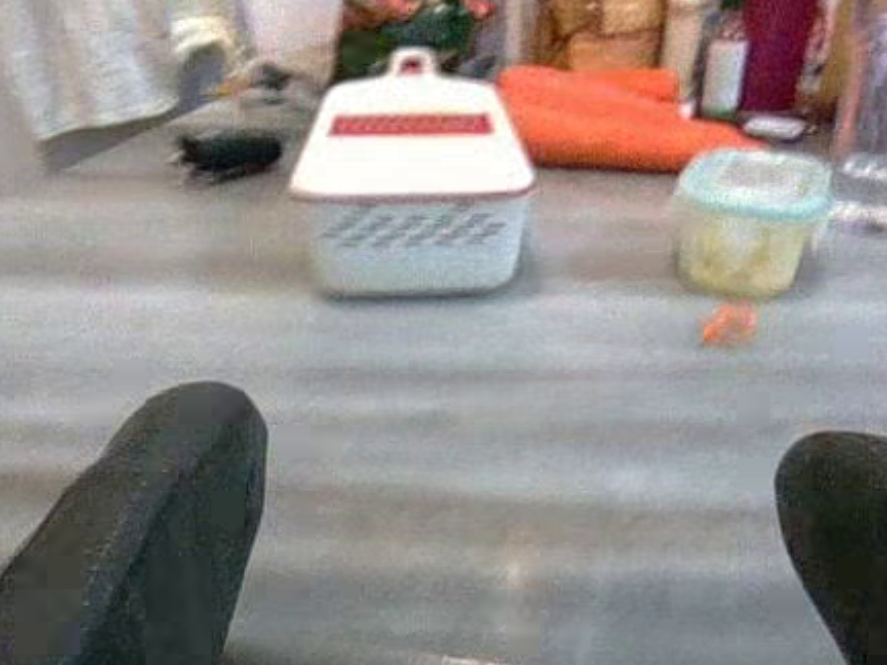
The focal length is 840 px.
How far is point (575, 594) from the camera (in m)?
0.21
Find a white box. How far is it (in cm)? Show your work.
Pixel: (411, 185)
Edges: (292, 172), (534, 172)
Apparent span = 534 - 292 = 242 px
True span ≈ 10.1 cm
Depth = focal length · true span / apparent span = 840 · 10.1 / 242 = 35.1 cm
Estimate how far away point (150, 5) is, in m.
0.76
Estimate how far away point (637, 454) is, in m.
0.26
